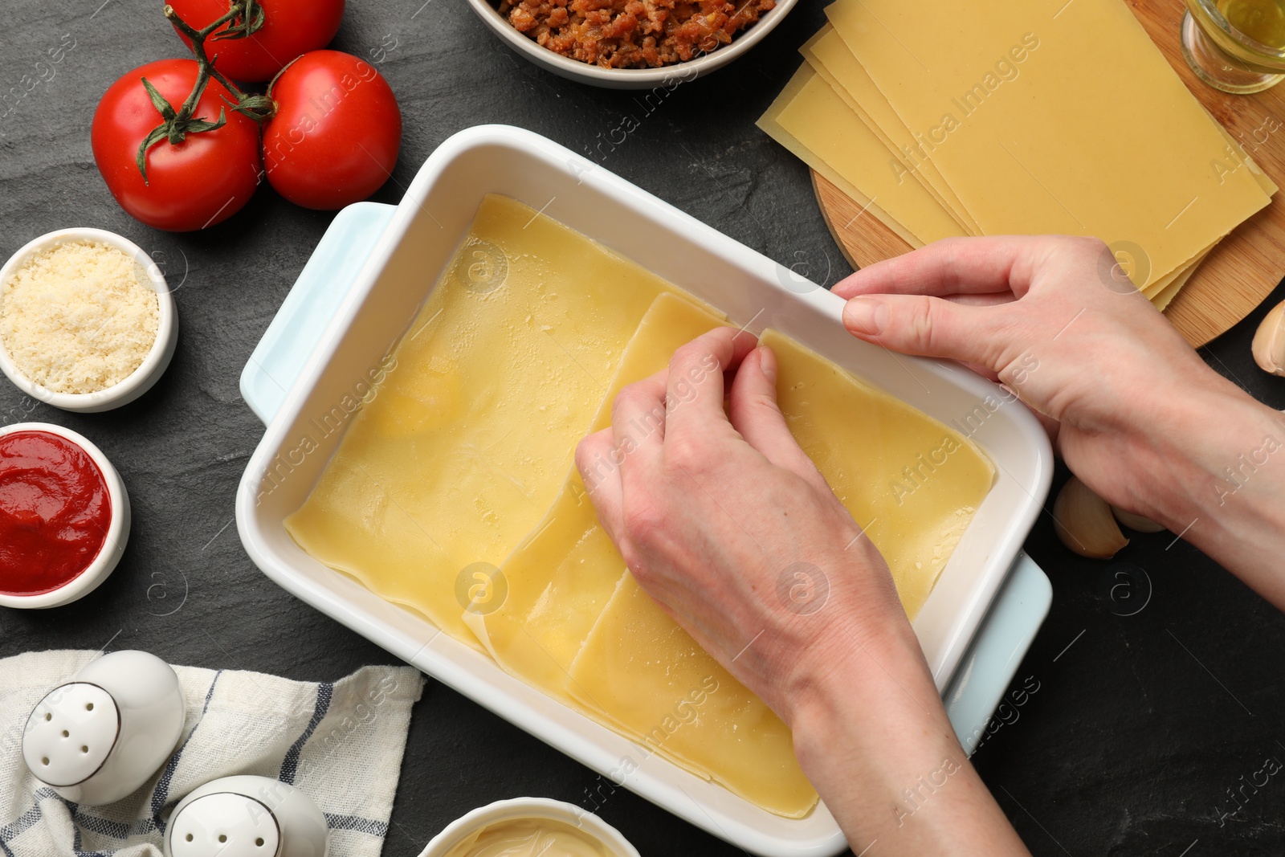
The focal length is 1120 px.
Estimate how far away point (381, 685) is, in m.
0.447
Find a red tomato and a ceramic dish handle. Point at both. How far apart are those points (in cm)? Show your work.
Red tomato: pixel (173, 167), depth ~ 42.4 cm
Ceramic dish handle: pixel (310, 304), depth ~ 40.3 cm
Offset across the image ~ 8.0 cm
Depth offset = 42.4 - 40.3 = 2.1 cm
Straight-line distance = sqrt(offset across the image**2 + depth offset**2) = sqrt(8.0**2 + 2.1**2) = 8.3 cm
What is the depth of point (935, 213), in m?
0.445
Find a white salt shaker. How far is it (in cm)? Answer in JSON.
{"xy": [106, 728], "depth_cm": 39.0}
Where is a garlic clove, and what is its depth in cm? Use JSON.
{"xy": [1086, 522], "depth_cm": 44.0}
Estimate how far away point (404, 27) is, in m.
0.470
